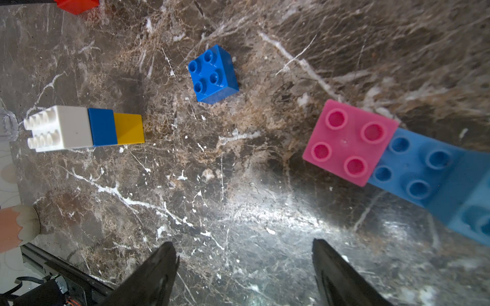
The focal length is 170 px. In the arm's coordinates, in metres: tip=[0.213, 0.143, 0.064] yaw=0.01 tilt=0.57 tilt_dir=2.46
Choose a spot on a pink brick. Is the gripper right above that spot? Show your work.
Pink brick: pixel (350, 142)
Where the gripper would land: (275, 209)
Offset right in the image ≈ 0.049 m
Offset up in the image ≈ 0.057 m
Image right, in the arm's axes = (cos(yaw), sin(yaw)) = (cos(0.01), sin(0.01)) = (1.000, 0.010)
Image up, in the arm's axes = (-sin(yaw), cos(yaw)) = (-0.010, 1.000)
Move = offset right × image right + offset up × image up = 0.049 × (1.000, 0.010) + 0.057 × (-0.010, 1.000) = (0.048, 0.057) m
New position = tip + move = (0.213, 0.143) + (0.048, 0.057) = (0.261, 0.200) m
Distance to move = √(0.048² + 0.057²) = 0.075 m
Lined up (within 0.02 m)? 0.075 ≥ 0.02, so no
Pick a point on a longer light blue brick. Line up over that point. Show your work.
Longer light blue brick: pixel (424, 172)
Where the gripper would land: (275, 209)
Offset right in the image ≈ 0.083 m
Offset up in the image ≈ 0.041 m
Image right, in the arm's axes = (cos(yaw), sin(yaw)) = (cos(0.01), sin(0.01)) = (1.000, 0.010)
Image up, in the arm's axes = (-sin(yaw), cos(yaw)) = (-0.010, 1.000)
Move = offset right × image right + offset up × image up = 0.083 × (1.000, 0.010) + 0.041 × (-0.010, 1.000) = (0.083, 0.042) m
New position = tip + move = (0.213, 0.143) + (0.083, 0.042) = (0.296, 0.185) m
Distance to move = √(0.083² + 0.042²) = 0.093 m
Lined up before moving (within 0.02 m)? 0.093 ≥ 0.02, so no
